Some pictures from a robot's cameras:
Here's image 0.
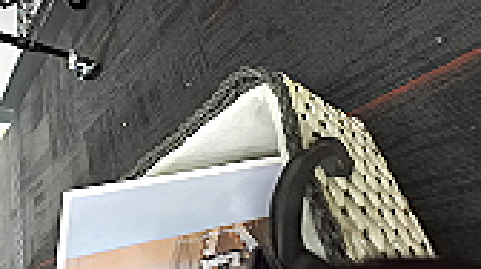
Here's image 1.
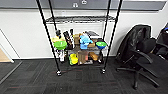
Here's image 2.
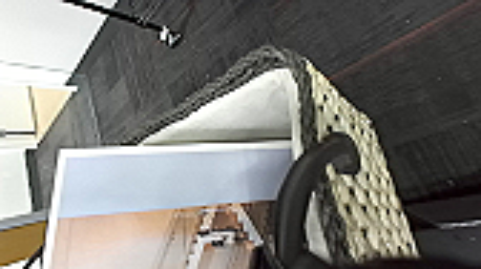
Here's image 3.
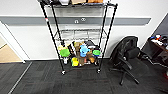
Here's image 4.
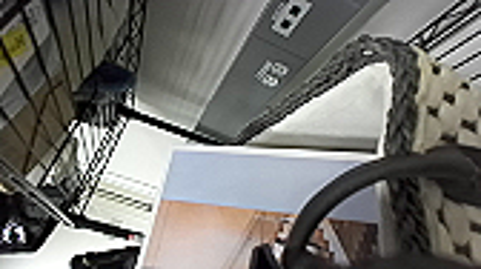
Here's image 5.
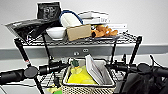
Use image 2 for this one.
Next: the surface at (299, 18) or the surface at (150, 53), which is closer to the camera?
the surface at (299, 18)
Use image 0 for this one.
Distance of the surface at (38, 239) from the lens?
around 46.4 in
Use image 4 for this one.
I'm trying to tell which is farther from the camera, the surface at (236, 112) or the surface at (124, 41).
the surface at (236, 112)
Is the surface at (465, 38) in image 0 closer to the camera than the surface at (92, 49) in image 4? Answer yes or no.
yes
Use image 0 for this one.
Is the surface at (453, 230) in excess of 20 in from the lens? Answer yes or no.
no
